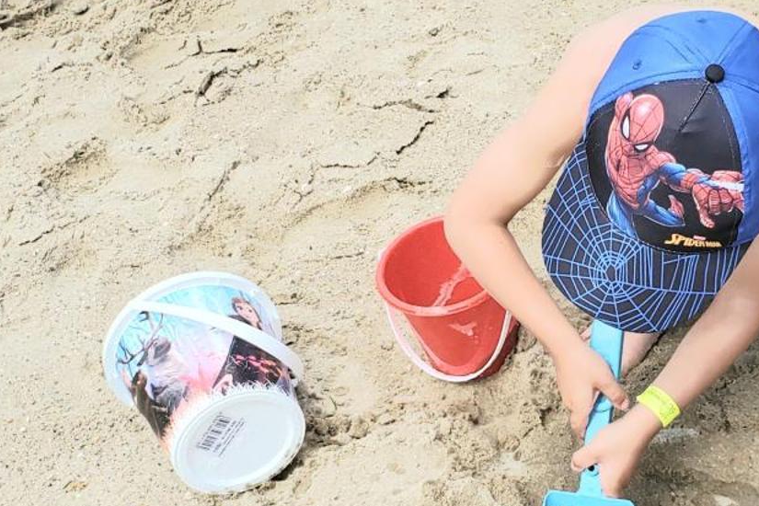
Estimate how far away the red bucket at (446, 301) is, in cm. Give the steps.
Edge pixels: (391, 241), (489, 375)
Actual size ~ 31.1 cm
Size in the image = sqrt((489 - 391)**2 + (375 - 241)**2) = 166 px
Focal length ~ 1290 px
Distance = focal length * actual size / size in the image = 1290 * 31.1 / 166 = 241.7 cm
